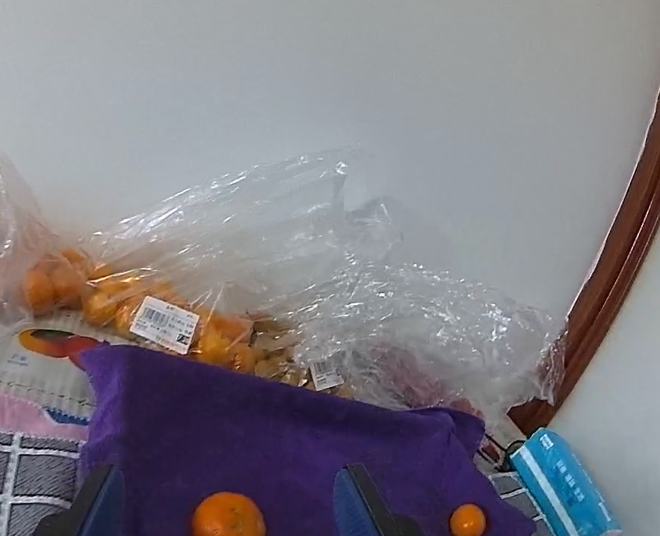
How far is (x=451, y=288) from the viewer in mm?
421

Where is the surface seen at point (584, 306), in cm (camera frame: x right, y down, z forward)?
(44.3, 4.2, 70.6)

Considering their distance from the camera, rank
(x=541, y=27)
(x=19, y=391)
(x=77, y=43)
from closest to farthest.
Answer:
(x=19, y=391) → (x=77, y=43) → (x=541, y=27)

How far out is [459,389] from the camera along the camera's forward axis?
483 mm

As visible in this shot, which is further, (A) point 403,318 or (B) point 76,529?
(A) point 403,318

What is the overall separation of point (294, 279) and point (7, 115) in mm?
339

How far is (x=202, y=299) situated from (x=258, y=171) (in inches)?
4.90

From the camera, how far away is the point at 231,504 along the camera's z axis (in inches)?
8.61

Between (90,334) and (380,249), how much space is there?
0.309m

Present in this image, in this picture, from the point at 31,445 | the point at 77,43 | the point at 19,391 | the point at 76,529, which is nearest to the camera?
the point at 76,529

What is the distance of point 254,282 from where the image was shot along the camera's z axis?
43.7 centimetres

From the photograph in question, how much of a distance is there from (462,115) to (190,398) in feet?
1.470

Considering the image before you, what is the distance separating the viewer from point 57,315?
359mm

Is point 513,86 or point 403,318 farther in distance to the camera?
point 513,86

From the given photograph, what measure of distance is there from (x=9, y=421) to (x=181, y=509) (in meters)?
0.124

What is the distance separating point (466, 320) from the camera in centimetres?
39.7

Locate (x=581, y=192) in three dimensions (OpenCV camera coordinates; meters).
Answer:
(0.402, -0.135, 0.646)

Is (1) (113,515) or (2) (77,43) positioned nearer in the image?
(1) (113,515)

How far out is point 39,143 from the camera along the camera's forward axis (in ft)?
1.252

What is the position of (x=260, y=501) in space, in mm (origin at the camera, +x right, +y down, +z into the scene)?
(-42, 153, 272)

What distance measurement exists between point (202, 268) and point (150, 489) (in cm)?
22.2

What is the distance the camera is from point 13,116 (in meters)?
0.362

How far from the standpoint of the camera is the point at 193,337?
1.252 ft
